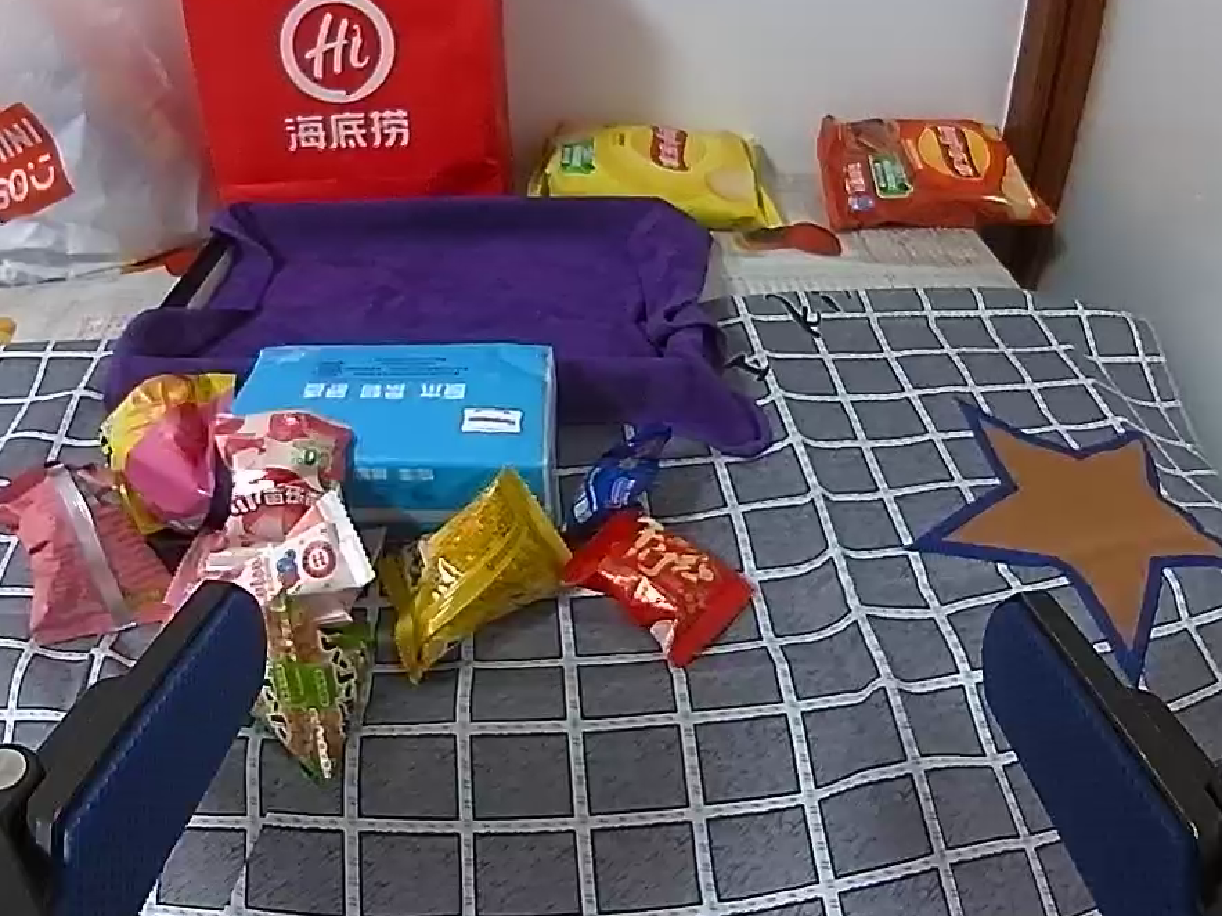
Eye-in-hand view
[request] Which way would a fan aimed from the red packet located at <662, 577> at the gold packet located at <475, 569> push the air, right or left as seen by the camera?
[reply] Left
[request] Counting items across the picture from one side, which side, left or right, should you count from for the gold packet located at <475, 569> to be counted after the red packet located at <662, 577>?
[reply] Right
